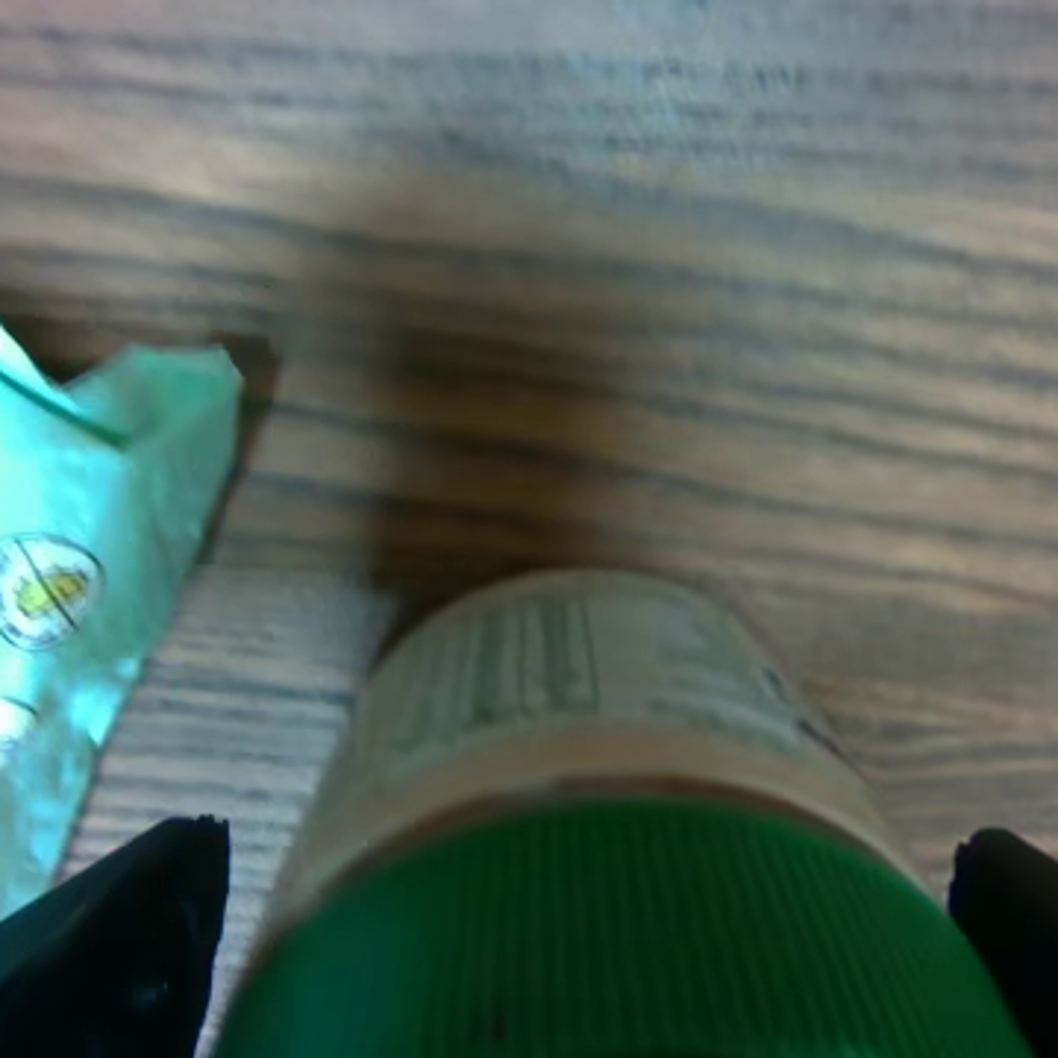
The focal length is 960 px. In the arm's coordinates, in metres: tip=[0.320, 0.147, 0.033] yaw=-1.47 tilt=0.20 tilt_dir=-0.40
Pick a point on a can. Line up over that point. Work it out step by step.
Can: at (598, 877)
Where the gripper would land: (567, 703)
Error right in the picture: about -0.001 m
Error up in the picture: about 0.019 m (measured in the arm's xy plane; from this camera angle, the point appears below the landing spot)
Picture right, in the arm's axes = (cos(yaw), sin(yaw)) = (cos(-1.47), sin(-1.47)) = (0.101, -0.995)
Picture up, in the arm's axes = (-sin(yaw), cos(yaw)) = (0.995, 0.101)
Move = error right * picture right + error up * picture up = -0.001 * (0.101, -0.995) + 0.019 * (0.995, 0.101) = (0.019, 0.003) m
Target = tip + move = (0.320, 0.147) + (0.019, 0.003) = (0.339, 0.150) m
Length of the move = sqrt(0.019^2 + 0.003^2) = 0.019 m
Lined up before moving (within 0.02 m)? 0.019 < 0.02, so yes
